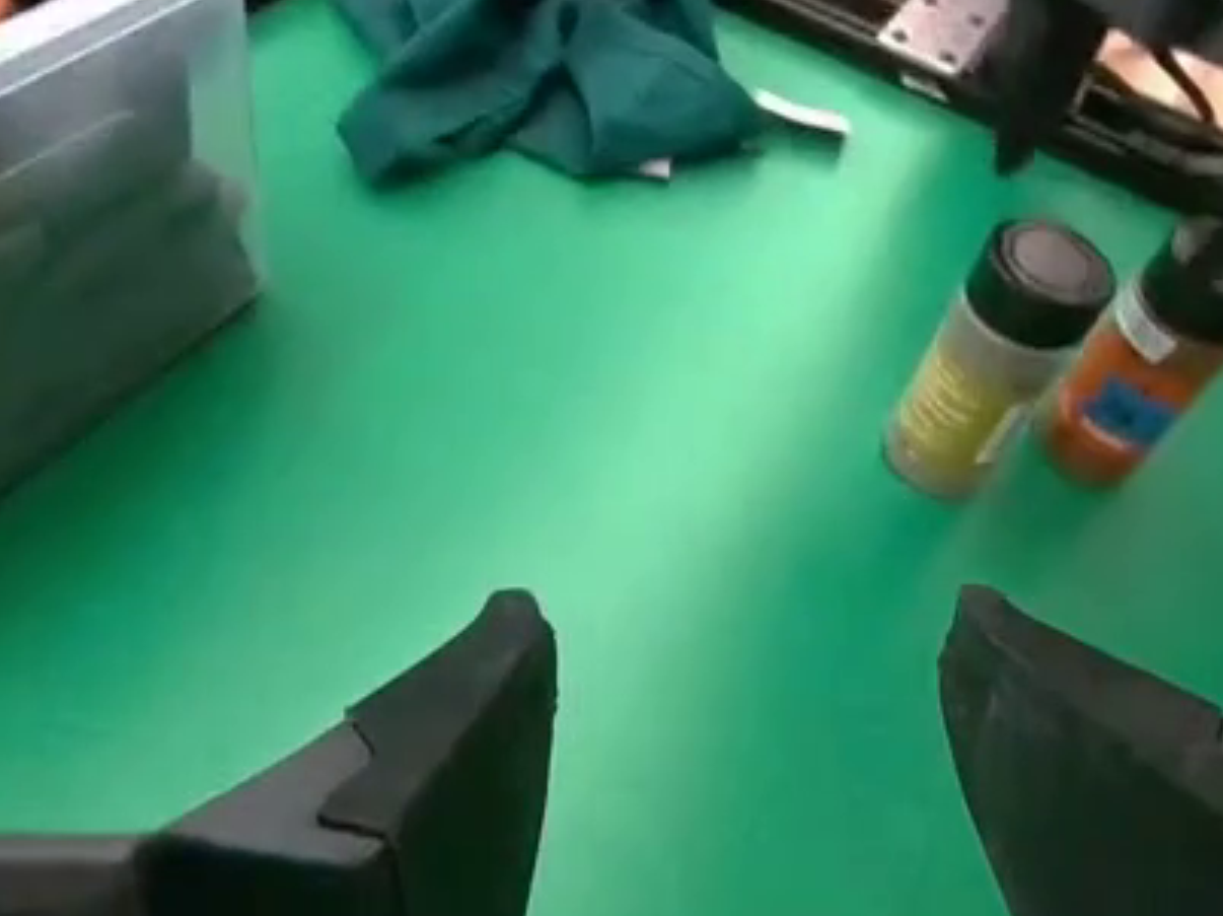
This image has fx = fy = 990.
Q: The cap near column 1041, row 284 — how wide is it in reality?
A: 4.1 centimetres
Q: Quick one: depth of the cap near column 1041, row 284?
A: 31.2 centimetres
